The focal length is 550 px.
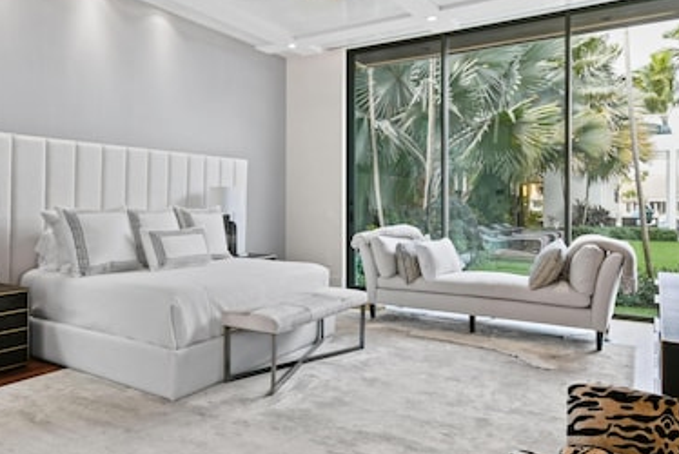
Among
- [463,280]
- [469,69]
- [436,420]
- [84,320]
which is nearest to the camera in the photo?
[436,420]

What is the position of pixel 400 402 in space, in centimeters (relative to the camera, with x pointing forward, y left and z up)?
(307, -33, -97)

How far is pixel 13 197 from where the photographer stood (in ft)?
12.6

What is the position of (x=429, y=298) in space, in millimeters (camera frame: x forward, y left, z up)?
(4913, -783, -631)

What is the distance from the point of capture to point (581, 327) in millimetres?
4281

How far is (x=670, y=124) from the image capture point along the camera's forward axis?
16.6 ft

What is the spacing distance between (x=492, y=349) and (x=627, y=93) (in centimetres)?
284

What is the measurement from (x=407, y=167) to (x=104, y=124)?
3.32m

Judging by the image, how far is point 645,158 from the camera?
5.15 m

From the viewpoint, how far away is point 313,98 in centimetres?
675

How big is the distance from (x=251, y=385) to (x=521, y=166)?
3.73 m

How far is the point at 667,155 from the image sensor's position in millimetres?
5069

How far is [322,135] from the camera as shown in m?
6.67

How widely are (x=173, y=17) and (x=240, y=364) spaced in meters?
3.67

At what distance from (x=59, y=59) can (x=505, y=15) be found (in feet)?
13.4

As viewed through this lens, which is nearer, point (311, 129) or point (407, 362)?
point (407, 362)

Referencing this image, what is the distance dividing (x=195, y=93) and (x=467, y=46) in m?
2.97

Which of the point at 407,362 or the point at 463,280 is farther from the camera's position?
the point at 463,280

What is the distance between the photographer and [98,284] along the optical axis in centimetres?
334

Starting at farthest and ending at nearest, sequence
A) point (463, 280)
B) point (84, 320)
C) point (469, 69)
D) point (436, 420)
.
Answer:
point (469, 69) → point (463, 280) → point (84, 320) → point (436, 420)

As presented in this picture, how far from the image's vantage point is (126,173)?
15.3 feet

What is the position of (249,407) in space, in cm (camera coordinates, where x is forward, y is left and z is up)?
(289, 48, -95)

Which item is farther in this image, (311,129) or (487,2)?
(311,129)
